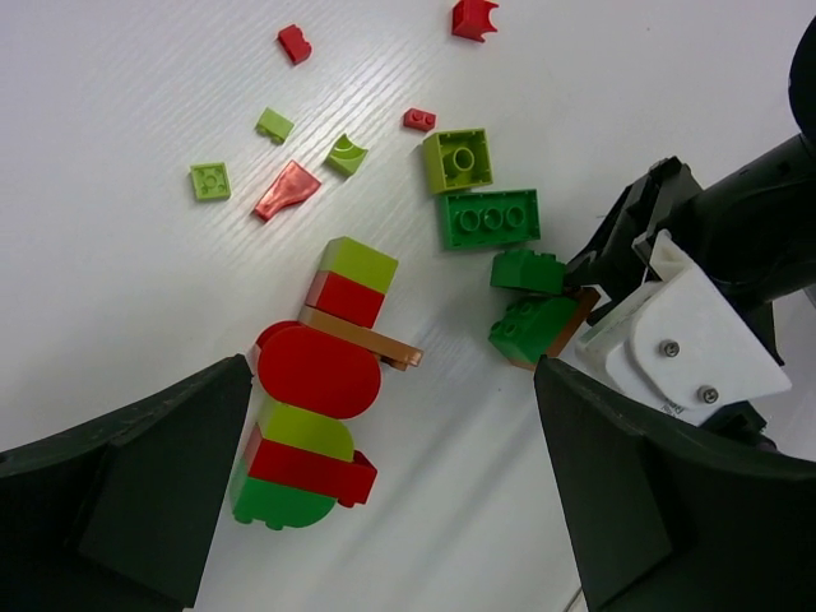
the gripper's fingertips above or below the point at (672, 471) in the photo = above
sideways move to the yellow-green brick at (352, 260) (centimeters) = 2.3 to the left
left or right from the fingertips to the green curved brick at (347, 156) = left
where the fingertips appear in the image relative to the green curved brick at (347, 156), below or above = below
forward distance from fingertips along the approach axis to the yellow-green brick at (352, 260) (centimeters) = 9.7
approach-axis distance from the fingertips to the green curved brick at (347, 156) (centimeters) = 15.5
